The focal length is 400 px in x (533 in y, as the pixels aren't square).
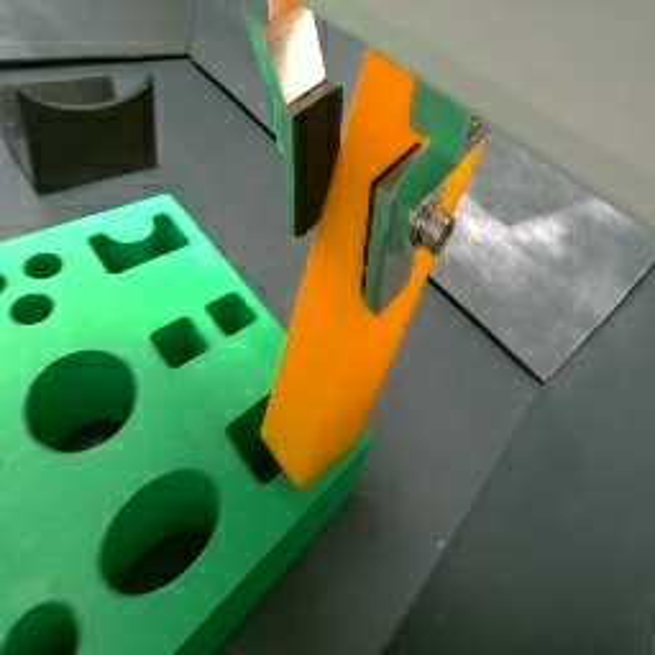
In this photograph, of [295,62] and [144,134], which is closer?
[295,62]

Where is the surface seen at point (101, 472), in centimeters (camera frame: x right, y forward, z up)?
(-10.7, 19.5, -5.2)

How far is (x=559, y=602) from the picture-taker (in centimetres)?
15.3

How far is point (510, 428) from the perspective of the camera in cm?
34.5

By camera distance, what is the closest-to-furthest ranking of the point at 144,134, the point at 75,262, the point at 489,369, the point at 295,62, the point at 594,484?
the point at 295,62 < the point at 594,484 < the point at 75,262 < the point at 489,369 < the point at 144,134

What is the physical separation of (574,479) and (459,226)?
26.9 cm

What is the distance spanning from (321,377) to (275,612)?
118 mm

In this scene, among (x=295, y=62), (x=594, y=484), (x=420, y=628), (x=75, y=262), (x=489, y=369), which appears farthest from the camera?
(x=489, y=369)

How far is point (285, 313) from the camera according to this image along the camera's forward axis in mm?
363

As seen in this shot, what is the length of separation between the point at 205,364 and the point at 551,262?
1.130 feet

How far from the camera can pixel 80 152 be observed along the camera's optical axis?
15.08 inches

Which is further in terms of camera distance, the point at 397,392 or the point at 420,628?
the point at 397,392

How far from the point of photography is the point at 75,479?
19.0cm

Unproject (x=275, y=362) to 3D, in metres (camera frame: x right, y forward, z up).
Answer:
(-0.029, 0.261, -0.016)

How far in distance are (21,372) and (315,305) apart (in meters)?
0.169

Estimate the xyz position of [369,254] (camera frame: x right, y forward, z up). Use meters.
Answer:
(0.017, 0.140, 0.020)

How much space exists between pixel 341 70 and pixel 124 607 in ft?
1.691

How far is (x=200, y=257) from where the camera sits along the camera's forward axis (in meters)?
0.302

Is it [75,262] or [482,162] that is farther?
[482,162]

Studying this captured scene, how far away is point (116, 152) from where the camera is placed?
1.337 feet

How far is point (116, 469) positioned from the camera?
0.649 feet

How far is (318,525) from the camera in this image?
9.67 inches

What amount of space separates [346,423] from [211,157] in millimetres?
374
